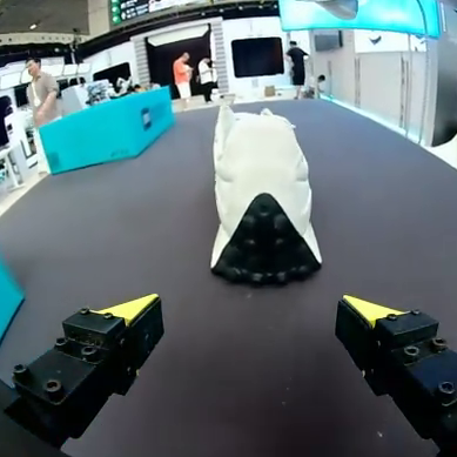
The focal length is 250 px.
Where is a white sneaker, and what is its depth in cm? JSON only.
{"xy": [264, 194], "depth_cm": 15.2}
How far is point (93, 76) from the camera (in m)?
4.864
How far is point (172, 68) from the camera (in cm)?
516.3
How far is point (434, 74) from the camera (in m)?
1.337
